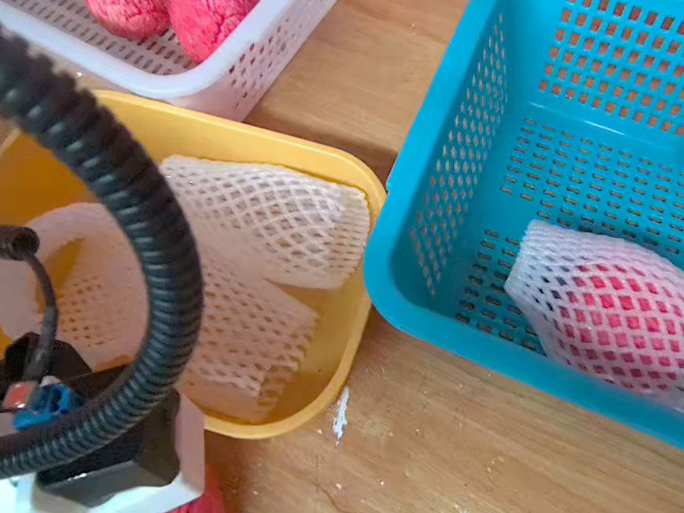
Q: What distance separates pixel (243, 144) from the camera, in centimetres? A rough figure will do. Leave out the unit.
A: 34
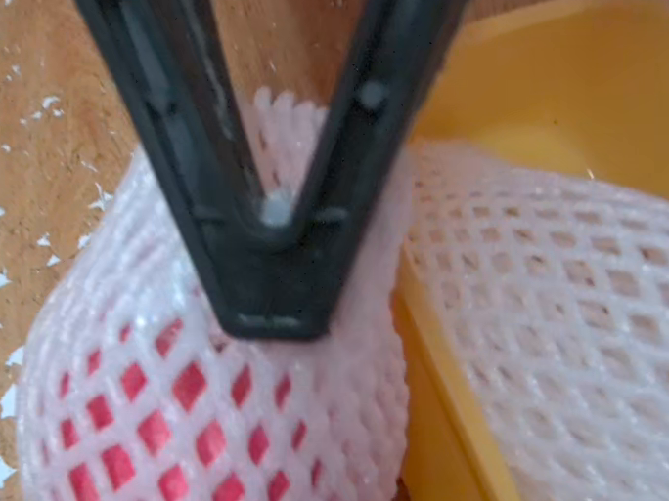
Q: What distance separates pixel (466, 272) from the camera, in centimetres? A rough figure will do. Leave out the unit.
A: 17
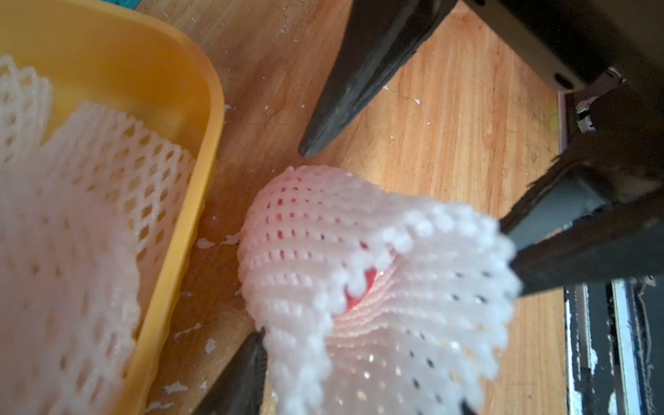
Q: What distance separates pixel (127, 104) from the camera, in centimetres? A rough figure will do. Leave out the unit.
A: 17
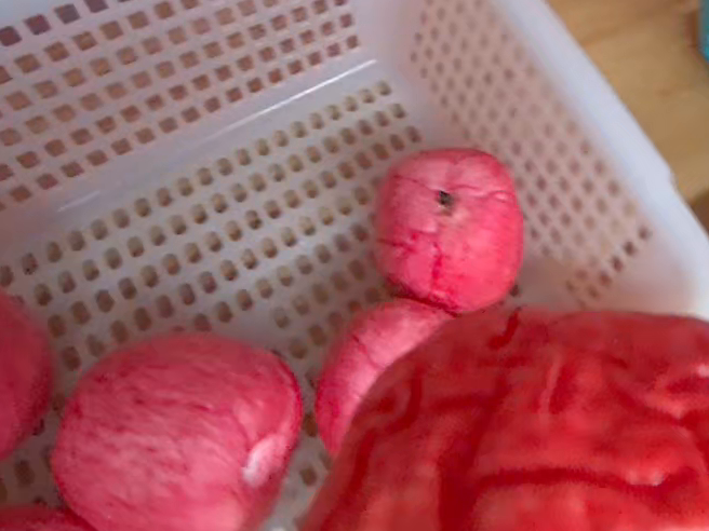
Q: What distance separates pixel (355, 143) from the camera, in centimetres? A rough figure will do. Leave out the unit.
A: 40
